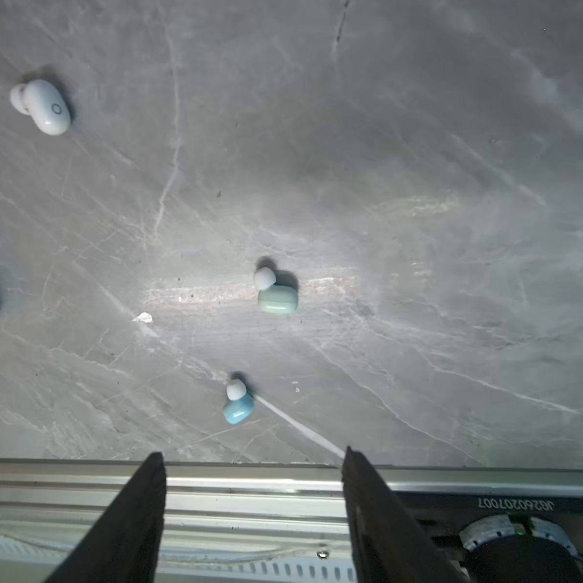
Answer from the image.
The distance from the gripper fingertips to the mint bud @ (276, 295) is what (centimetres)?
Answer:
8.8
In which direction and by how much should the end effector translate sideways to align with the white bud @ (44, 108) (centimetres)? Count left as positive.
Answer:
9.6
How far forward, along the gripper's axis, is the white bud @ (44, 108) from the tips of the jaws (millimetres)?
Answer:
100
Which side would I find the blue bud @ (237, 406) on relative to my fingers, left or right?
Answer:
left
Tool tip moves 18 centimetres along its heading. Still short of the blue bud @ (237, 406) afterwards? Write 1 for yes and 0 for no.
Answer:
0
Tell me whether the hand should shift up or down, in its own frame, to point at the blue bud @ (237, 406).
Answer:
down
